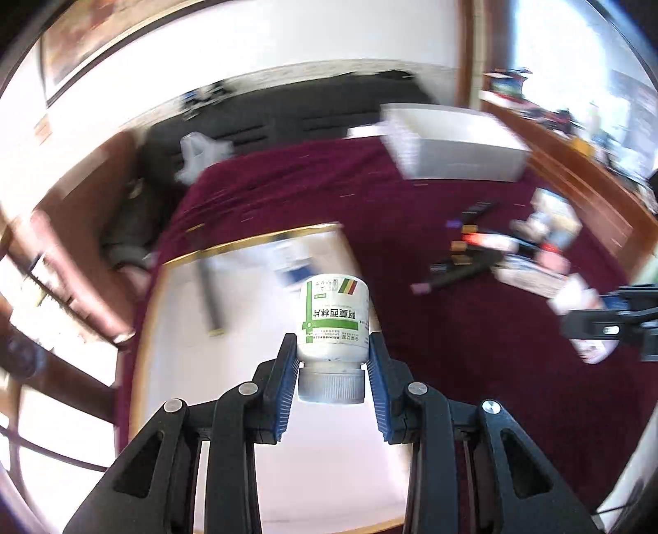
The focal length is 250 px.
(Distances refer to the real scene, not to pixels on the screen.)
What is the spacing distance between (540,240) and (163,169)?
1.640 m

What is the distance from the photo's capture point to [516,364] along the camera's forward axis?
0.675ft

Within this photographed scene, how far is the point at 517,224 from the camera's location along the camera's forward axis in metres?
0.329

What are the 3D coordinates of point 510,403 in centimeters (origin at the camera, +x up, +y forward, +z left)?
(-12.6, 18.1, -18.0)

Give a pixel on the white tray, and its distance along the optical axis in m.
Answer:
[177, 349], 0.241 m

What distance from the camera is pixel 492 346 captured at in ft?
0.736

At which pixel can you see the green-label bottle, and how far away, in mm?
(334, 318), 108 mm

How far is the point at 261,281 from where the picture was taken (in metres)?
0.300

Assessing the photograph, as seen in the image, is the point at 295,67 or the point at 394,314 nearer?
the point at 394,314

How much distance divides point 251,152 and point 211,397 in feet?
4.322

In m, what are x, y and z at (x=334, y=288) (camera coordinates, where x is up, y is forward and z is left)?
(-0.005, 0.115, -0.002)

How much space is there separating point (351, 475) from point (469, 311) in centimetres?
21.0

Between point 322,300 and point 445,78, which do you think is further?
point 445,78

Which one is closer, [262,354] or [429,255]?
[262,354]

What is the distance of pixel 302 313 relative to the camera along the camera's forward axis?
0.383ft

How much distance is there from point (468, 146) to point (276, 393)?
19.24 inches

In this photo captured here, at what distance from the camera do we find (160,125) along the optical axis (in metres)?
1.049

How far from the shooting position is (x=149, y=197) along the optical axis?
106.6cm

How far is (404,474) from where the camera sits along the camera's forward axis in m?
0.155
